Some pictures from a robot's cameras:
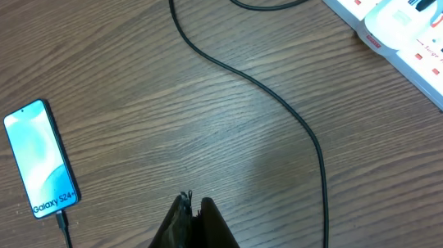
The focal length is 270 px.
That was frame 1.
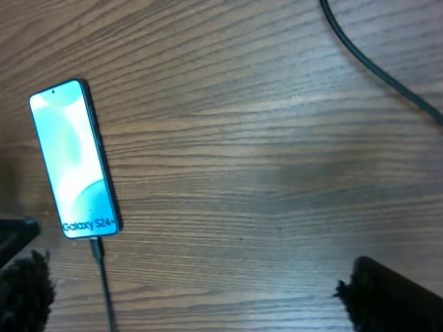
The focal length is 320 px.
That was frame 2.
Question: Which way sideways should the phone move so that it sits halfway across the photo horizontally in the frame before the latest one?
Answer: right

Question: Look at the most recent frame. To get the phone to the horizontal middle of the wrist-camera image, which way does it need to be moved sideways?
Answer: right

